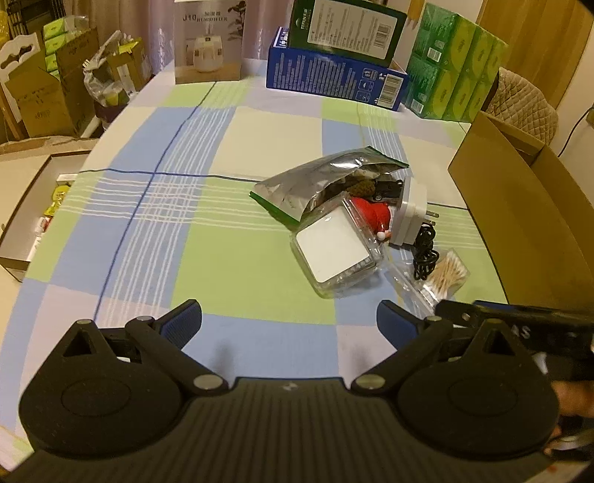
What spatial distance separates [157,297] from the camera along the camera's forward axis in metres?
0.229

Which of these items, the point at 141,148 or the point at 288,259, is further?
the point at 141,148

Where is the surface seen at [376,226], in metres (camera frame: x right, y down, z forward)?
(0.092, -0.010, 0.285)

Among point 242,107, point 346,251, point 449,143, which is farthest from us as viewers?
point 449,143

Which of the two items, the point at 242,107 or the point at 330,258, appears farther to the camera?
the point at 242,107

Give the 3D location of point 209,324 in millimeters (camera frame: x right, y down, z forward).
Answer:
(-68, 76, 223)

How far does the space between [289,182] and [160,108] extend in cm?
30.2

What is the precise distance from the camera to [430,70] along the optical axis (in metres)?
0.451

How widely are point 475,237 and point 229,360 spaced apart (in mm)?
358

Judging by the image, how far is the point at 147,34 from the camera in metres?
1.083

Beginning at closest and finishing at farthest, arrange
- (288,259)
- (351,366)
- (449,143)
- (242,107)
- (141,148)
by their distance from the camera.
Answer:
(351,366) < (288,259) < (141,148) < (242,107) < (449,143)

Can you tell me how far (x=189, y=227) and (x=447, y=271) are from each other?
0.925ft

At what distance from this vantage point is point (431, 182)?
0.394m

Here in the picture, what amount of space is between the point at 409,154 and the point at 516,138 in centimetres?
21.8

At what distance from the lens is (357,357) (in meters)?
0.222

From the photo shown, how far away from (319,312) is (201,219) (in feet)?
0.512

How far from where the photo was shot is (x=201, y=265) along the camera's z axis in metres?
0.257

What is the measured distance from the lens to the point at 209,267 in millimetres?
257

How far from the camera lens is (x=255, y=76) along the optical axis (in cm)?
52.4

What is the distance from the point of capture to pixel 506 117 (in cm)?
60.2

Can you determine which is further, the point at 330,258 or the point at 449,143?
the point at 449,143

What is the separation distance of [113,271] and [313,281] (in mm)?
199

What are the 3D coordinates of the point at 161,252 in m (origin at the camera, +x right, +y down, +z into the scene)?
(-0.129, 0.016, 0.258)
